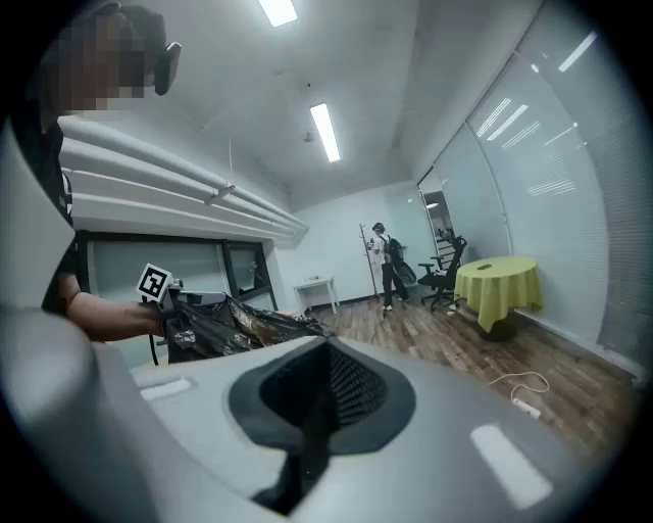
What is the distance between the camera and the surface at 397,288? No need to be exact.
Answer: That's 2.8 m.
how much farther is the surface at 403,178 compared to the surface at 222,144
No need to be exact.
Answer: Around 1.4 m deeper.
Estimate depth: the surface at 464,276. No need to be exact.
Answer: 1.1 m.
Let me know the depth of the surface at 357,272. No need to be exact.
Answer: Estimated at 3.6 m.
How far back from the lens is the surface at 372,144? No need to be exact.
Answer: The depth is 2.9 m.
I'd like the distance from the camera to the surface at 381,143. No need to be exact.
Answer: Depth: 2.9 m.
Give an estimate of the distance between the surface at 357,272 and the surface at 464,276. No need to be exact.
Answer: Around 2.5 m, point to point.
